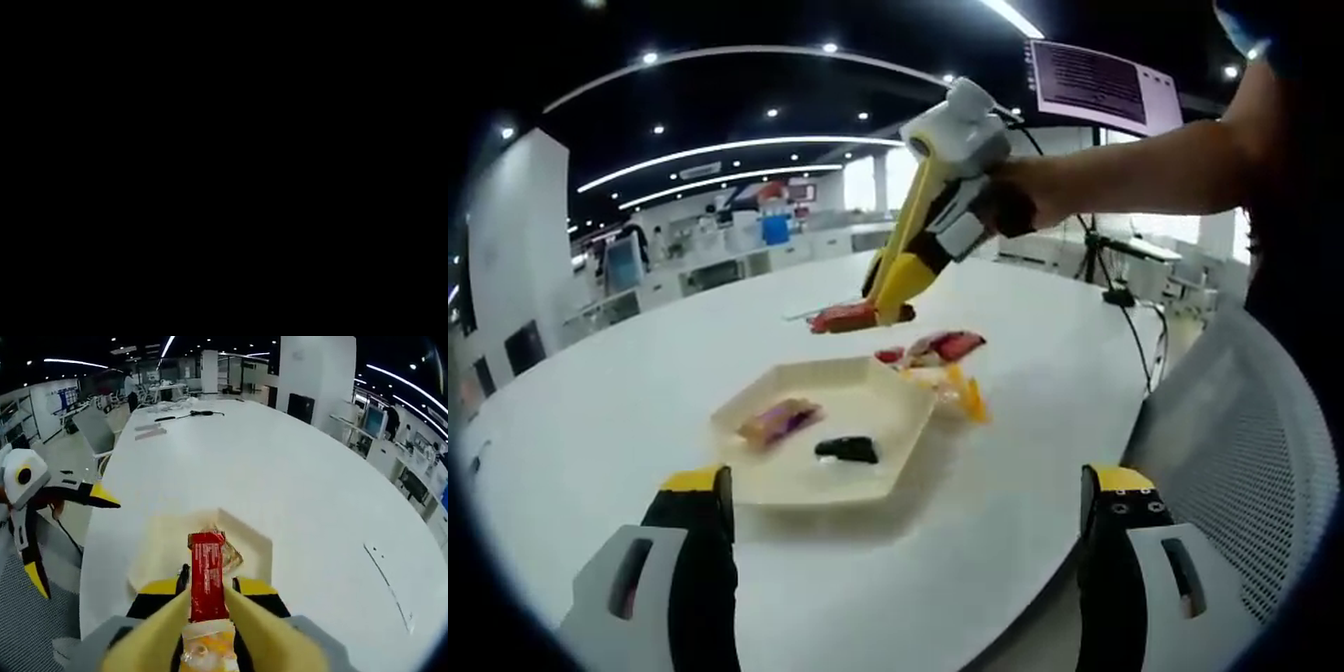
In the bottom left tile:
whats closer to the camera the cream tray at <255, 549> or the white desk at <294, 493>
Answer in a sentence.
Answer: That's the cream tray.
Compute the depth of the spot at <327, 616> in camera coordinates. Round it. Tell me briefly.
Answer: 0.19 metres.
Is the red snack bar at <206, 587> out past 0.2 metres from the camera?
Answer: Nope
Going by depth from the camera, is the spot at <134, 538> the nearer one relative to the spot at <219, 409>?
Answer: Yep
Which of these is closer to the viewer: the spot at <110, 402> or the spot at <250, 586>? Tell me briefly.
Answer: Looks like the spot at <250, 586>.
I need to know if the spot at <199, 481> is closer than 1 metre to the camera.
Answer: Yep
